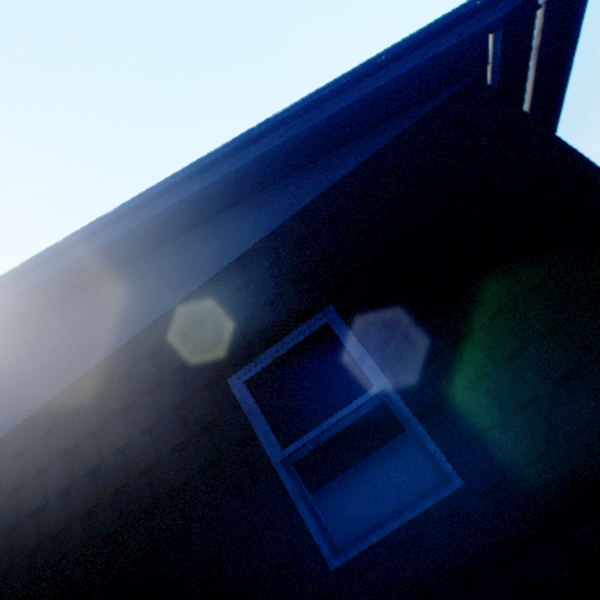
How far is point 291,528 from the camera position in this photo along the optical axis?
3.19 metres

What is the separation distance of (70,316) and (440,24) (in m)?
4.05

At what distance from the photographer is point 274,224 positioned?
4245 mm

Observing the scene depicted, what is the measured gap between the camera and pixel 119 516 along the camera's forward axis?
11.9 feet

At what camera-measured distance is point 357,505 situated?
1237 cm

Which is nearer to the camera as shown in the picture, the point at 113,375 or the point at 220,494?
the point at 220,494

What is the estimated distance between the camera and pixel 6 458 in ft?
13.7

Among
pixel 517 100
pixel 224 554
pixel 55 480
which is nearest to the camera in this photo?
pixel 224 554

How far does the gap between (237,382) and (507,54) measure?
132 inches

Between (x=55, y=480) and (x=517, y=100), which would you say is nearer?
(x=55, y=480)

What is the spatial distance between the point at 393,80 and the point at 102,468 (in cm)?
388

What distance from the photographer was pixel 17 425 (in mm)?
4295

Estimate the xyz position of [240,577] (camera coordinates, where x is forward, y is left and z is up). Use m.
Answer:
(3.16, 0.42, -1.95)

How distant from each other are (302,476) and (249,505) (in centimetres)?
779

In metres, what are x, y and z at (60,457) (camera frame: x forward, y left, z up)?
(4.01, 2.13, -1.40)

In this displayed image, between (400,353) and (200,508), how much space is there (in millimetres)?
1896

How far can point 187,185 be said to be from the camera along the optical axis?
4.03 metres

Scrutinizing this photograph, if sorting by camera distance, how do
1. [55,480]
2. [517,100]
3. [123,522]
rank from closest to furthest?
[123,522] → [55,480] → [517,100]

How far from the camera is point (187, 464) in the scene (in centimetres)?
361

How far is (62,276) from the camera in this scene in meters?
4.23

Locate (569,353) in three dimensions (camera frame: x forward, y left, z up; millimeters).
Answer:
(3103, -1723, -354)

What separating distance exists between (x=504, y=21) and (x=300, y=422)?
230 inches
